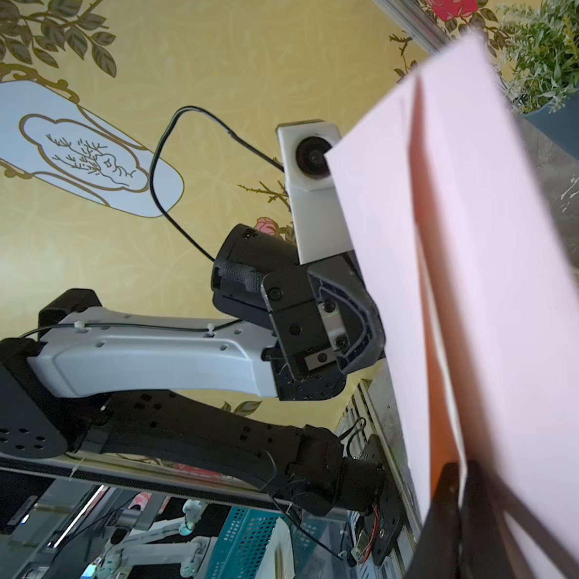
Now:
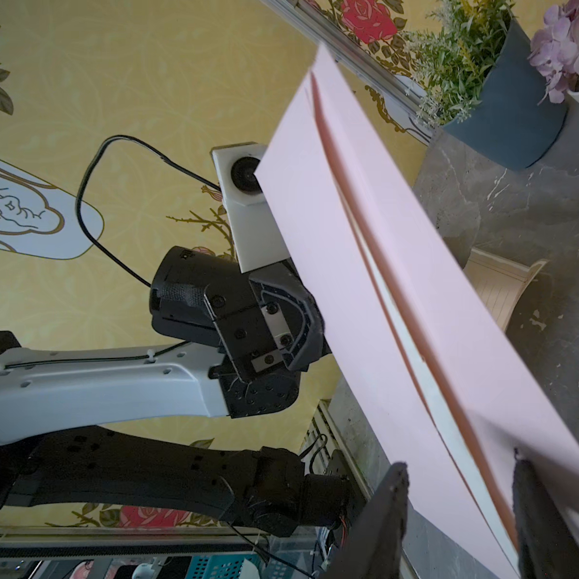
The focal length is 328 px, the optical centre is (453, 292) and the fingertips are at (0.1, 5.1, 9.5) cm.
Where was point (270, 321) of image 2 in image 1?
[325, 319]
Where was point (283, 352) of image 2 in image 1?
[338, 354]
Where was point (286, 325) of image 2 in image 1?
[342, 326]
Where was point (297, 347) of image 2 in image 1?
[354, 353]
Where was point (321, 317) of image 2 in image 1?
[383, 332]
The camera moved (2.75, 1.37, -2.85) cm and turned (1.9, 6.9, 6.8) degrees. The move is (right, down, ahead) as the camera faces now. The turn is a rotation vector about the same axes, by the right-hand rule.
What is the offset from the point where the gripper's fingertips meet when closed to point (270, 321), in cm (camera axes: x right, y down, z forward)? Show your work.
Match in image 1: (325, 319)
Lens distortion: small
Corrected for the turn = (325, 319) rotated by (-1.9, -6.9, -6.8) degrees = (282, 350)
Shift in y = 350 − 321 = 29 px
Pixels from centre = 350 − 292 = 58 px
Depth = (focal length × move down − pixels from centre × move ahead) / shift = (328 × 1.37 − 58 × (-2.85)) / 29 = (449.36 − (-165.3)) / 29 = 614.66 / 29 = 21.2 cm
Right of the camera = (x − centre x) × depth / focal length = (270 − 453) × 21.2 / 328 = -11.8 cm
Down from the camera = (y − centre y) × depth / focal length = (321 − 292) × 21.2 / 328 = 1.9 cm
Offset = (right, down, depth) − fingertips = (-11.8, 1.9, 21.2) − (0.1, 5.1, 9.5) = (-11.9, -3.2, 11.7) cm
Between the fingers? no
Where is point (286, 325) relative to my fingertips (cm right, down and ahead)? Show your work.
Match in image 1: (342, 326)
Lens distortion: small
Corrected for the turn = (342, 326) rotated by (-1.9, -6.9, -6.8) degrees = (301, 355)
Shift in y = 355 − 325 = 30 px
Pixels from centre = 355 − 292 = 63 px
Depth = (focal length × move down − pixels from centre × move ahead) / shift = (328 × 1.37 − 63 × (-2.85)) / 30 = (449.36 − (-179.55)) / 30 = 628.91 / 30 = 21.0 cm
Right of the camera = (x − centre x) × depth / focal length = (286 − 453) × 21.0 / 328 = -10.7 cm
Down from the camera = (y − centre y) × depth / focal length = (325 − 292) × 21.0 / 328 = 2.1 cm
Offset = (right, down, depth) − fingertips = (-10.7, 2.1, 21.0) − (0.1, 5.1, 9.5) = (-10.8, -3.0, 11.5) cm
Between the fingers? no
